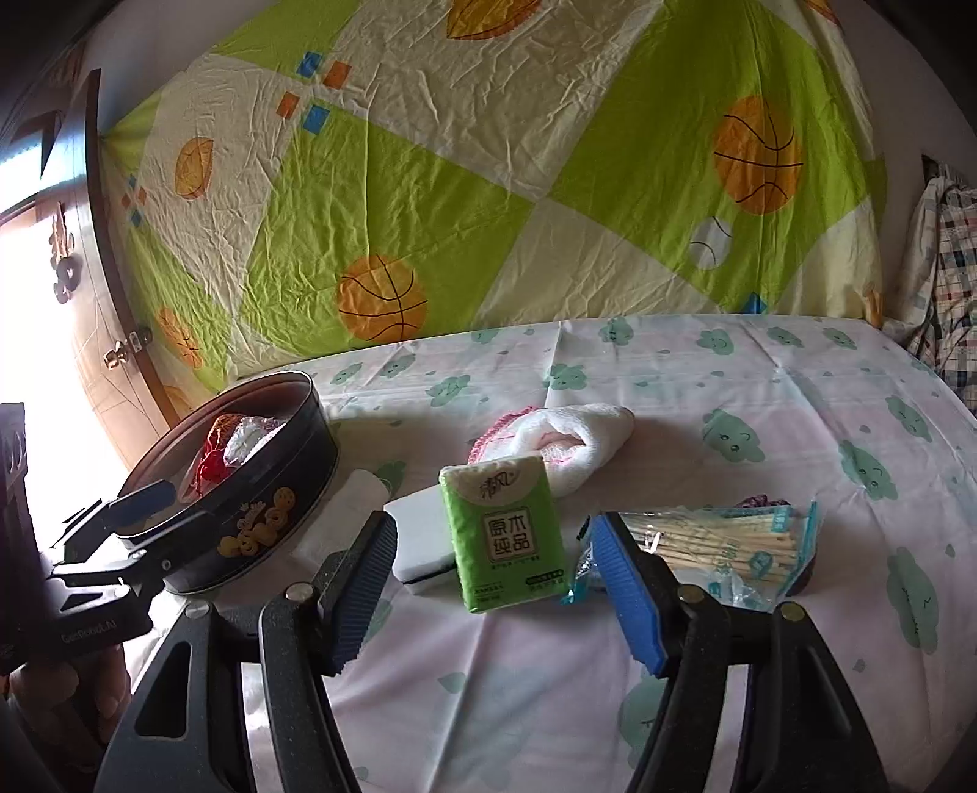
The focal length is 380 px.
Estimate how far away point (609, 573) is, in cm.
9.9
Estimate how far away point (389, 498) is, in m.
0.266
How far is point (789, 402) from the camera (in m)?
0.243
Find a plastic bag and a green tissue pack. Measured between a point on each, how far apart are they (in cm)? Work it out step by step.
Plastic bag: pixel (744, 554), depth ≈ 11.1 cm
Green tissue pack: pixel (510, 557), depth ≈ 15.6 cm
Gap in the image plane ≈ 8.7 cm
Depth gap = 15.6 − 11.1 = 4.5 cm
Distance = √(gap in the image plane² + depth gap²) = √(8.7² + 4.5²) = 9.8 cm
